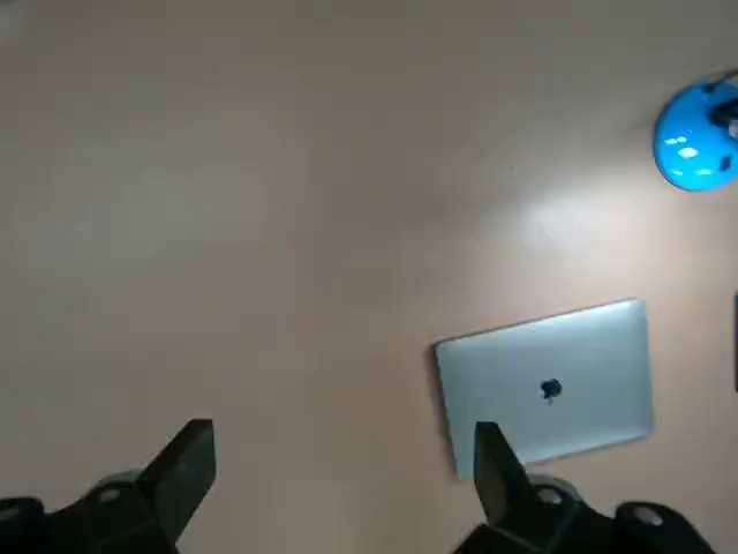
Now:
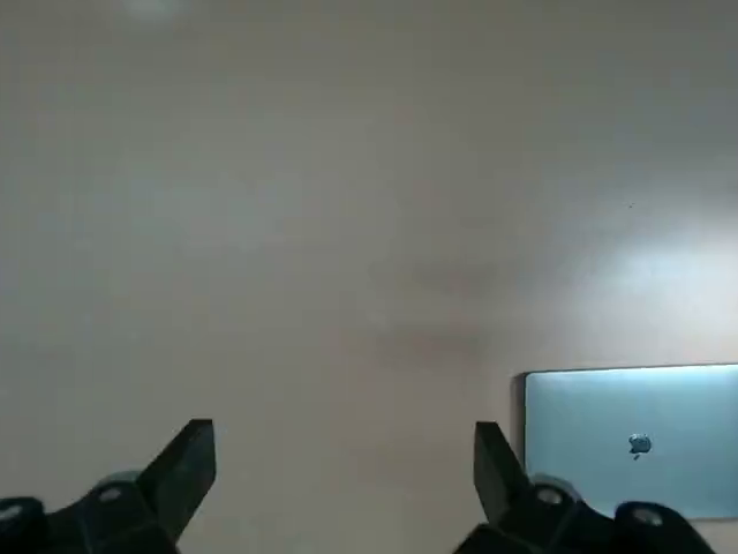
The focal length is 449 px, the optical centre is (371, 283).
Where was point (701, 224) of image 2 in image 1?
[583, 173]
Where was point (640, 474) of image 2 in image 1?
[554, 415]
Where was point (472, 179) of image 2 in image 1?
[353, 162]
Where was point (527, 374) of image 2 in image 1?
[438, 344]
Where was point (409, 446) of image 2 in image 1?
[337, 428]
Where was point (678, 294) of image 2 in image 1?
[570, 244]
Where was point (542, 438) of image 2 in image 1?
[460, 399]
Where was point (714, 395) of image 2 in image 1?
[612, 333]
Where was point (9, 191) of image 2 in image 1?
out of view
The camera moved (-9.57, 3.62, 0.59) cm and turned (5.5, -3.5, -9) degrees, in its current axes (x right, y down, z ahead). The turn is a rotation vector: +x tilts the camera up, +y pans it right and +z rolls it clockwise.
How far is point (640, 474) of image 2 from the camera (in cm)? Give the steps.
Same point in image 1: (554, 415)
Lens distortion: small
With the camera's turn undone = (554, 415) rotated by (-5.5, 3.5, 9) degrees = (566, 499)
Disparity in x = 566 - 640 = -74 px
Pixels from centre = 566 - 371 = 195 px
Depth = (focal length * move right - pixels from centre * move ahead) / disparity = (449 * (-9.57) - 195 * 0.59) / (-74) = (-4296.93 - 115.05) / (-74) = -4411.98 / (-74) = 59.6 cm
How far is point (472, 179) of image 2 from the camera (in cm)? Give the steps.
Same point in image 1: (353, 162)
Lens distortion: small
With the camera's turn undone = (353, 162) rotated by (-5.5, 3.5, 9) degrees = (396, 208)
Disparity in x = 396 - 472 = -76 px
Pixels from centre = 396 - 371 = 25 px
Depth = (focal length * move right - pixels from centre * move ahead) / disparity = (449 * (-9.57) - 25 * 0.59) / (-76) = (-4296.93 - 14.75) / (-76) = -4311.68 / (-76) = 56.7 cm
